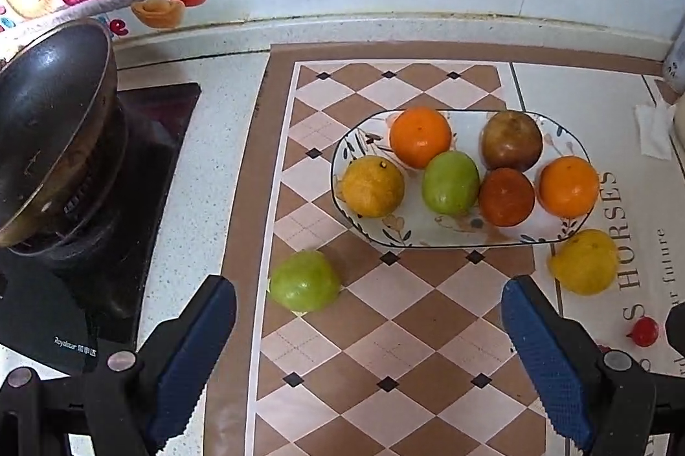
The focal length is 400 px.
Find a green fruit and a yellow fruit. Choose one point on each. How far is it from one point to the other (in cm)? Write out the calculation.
Green fruit: at (303, 281), depth ≈ 31.8 cm
Yellow fruit: at (586, 260), depth ≈ 30.4 cm
Difference across the image ≈ 24.5 cm
Depth difference = 31.8 − 30.4 = 1.4 cm
Total distance = √(difference across the image² + depth difference²) = √(24.5² + 1.4²) = 24.5 cm
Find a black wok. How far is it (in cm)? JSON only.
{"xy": [30, 138], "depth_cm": 39.3}
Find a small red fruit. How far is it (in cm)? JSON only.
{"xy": [644, 330], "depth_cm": 29.3}
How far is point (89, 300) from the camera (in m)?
0.347
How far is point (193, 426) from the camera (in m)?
0.288
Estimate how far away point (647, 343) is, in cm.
28.8
